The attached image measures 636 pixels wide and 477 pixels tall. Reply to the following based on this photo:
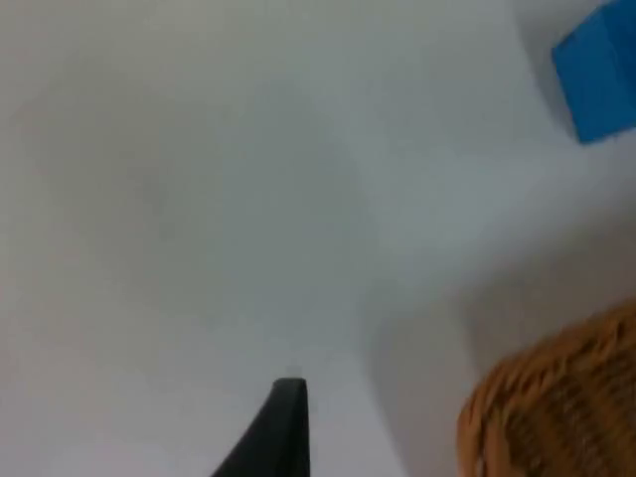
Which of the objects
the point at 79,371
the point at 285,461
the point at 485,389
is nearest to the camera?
the point at 285,461

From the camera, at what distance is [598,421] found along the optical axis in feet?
0.876

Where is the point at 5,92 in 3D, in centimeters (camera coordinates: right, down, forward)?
(-14.1, -7.0, 27.4)

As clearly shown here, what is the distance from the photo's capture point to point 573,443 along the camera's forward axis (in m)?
0.266

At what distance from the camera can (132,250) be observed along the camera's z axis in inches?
10.79

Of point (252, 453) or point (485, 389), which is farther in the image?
point (485, 389)

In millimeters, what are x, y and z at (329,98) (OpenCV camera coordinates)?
(3, -69, 280)

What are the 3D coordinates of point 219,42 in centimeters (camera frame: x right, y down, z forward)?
(-4.7, -9.4, 27.9)

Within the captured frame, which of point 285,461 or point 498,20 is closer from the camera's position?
point 285,461

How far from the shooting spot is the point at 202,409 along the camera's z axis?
0.895 feet

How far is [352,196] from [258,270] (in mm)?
55

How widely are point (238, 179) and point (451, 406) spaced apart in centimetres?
14.2

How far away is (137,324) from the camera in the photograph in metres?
0.273

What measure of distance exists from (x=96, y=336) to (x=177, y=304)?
1.48 inches

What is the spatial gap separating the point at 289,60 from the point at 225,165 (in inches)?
2.23

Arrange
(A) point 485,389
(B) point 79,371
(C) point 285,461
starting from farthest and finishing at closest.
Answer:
1. (B) point 79,371
2. (A) point 485,389
3. (C) point 285,461

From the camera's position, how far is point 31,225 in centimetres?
27.2

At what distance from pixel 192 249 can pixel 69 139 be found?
0.241ft

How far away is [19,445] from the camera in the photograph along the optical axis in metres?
0.269

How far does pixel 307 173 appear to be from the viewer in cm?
27.9

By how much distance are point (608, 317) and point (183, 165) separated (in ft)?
0.614

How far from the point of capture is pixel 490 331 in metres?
0.280

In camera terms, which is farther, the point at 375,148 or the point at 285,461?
the point at 375,148
